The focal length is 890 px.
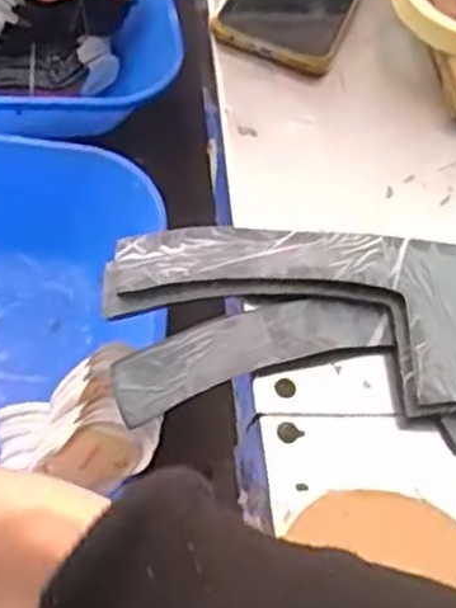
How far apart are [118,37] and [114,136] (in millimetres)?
179

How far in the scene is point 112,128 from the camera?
1.289 meters

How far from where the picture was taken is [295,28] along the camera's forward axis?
20.70 inches

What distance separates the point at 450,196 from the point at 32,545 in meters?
0.354

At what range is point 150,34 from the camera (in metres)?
1.356

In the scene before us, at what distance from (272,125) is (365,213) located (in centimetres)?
7.5

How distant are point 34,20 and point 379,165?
99.1cm

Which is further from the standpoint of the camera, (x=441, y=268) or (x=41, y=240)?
(x=41, y=240)

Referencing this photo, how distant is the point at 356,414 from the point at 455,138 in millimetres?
200

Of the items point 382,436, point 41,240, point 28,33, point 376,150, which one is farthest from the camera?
point 28,33

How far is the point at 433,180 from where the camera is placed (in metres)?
0.502

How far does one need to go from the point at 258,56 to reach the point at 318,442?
0.787 feet

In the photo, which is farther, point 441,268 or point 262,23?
point 262,23

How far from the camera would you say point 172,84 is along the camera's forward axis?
1251 mm

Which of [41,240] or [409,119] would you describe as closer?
[409,119]

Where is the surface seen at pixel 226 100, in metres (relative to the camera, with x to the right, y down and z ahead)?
(-0.001, -0.115, 0.504)

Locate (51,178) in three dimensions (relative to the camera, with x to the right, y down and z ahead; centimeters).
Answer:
(-23.9, -17.0, 120.5)

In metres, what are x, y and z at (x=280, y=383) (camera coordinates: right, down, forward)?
(0.024, 0.037, 0.417)

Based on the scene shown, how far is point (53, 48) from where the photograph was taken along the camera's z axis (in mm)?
1374

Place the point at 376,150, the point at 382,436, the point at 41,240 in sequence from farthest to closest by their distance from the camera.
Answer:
the point at 41,240 → the point at 376,150 → the point at 382,436

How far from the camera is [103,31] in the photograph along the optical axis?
136.2 centimetres

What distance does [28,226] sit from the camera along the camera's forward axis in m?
1.222

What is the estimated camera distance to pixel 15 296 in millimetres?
1200
